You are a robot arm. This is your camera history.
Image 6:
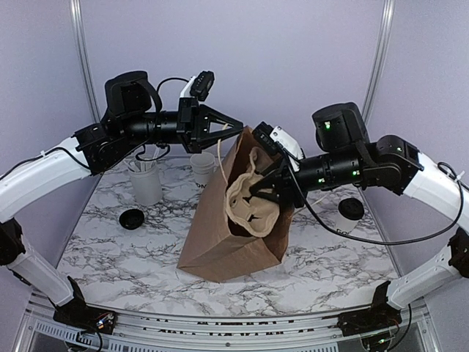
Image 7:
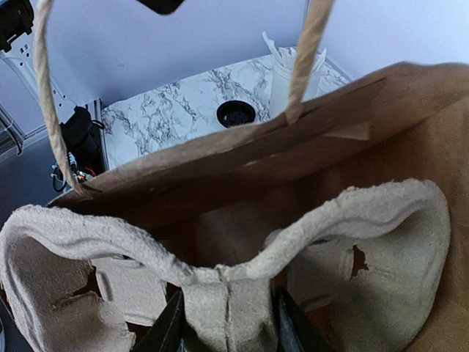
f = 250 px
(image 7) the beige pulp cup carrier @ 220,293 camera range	6.6 centimeters
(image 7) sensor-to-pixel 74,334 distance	9.8 centimeters
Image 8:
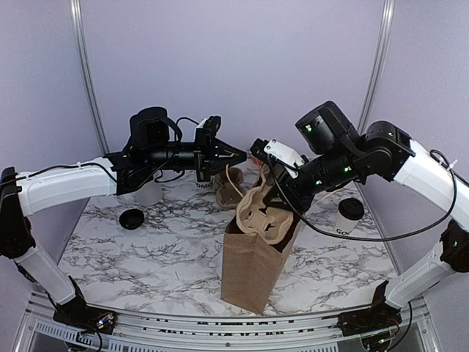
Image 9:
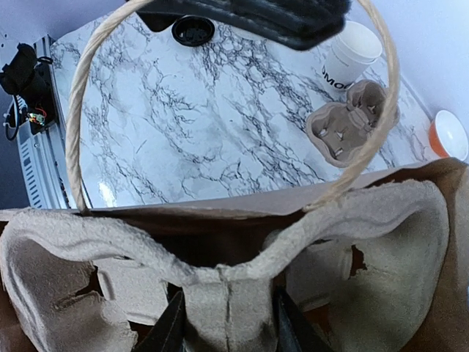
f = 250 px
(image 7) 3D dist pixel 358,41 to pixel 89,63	76.6 centimeters
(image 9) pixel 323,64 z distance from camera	47.7 centimeters
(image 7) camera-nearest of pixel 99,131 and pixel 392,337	pixel 392,337
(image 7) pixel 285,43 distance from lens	80.6 centimeters
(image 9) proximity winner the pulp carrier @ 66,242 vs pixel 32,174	the pulp carrier @ 66,242
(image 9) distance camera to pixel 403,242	9.5 centimeters
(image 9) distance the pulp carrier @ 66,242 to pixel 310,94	47.1 centimeters
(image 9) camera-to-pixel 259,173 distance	40.5 centimeters
